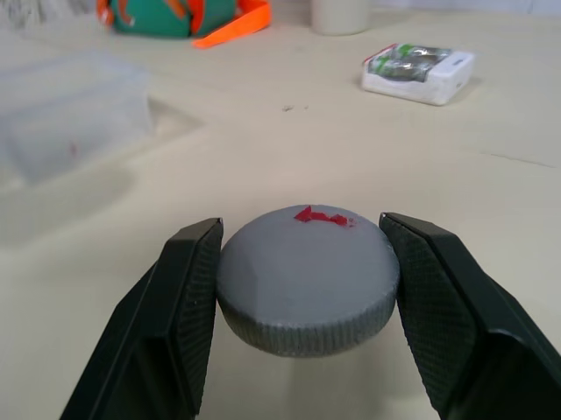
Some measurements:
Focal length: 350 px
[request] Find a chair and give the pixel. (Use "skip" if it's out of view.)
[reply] skip
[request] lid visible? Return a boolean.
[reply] true
